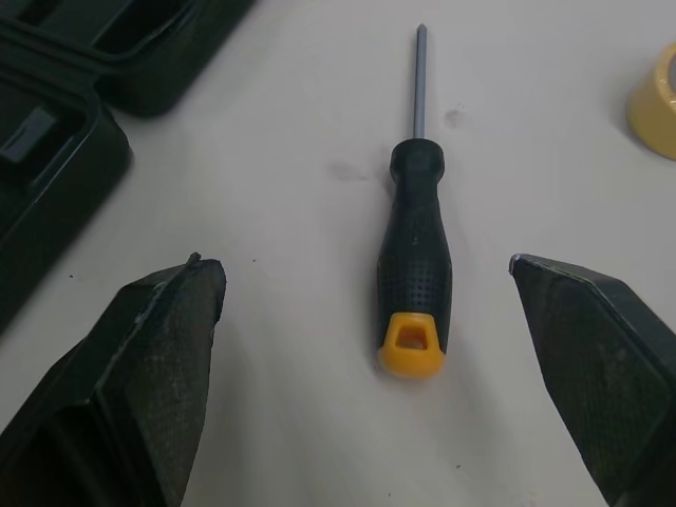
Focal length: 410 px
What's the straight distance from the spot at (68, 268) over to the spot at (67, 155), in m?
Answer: 0.047 m.
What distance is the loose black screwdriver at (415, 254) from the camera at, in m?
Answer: 0.135 m.
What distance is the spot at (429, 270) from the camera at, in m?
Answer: 0.131 m.
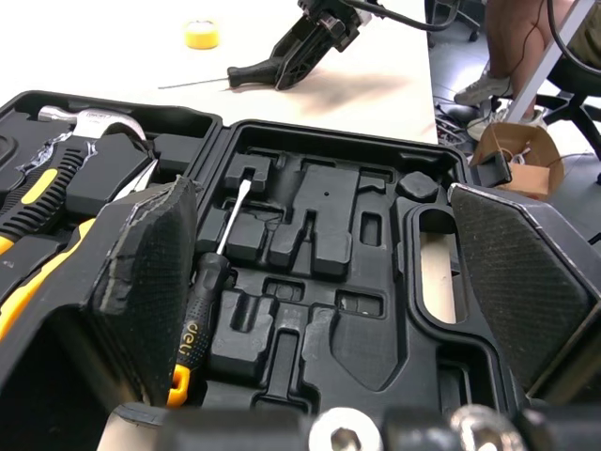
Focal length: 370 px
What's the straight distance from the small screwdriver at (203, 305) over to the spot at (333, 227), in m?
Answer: 0.097 m.
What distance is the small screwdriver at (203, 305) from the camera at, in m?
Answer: 0.200 m.
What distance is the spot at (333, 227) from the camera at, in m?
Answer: 0.244 m.
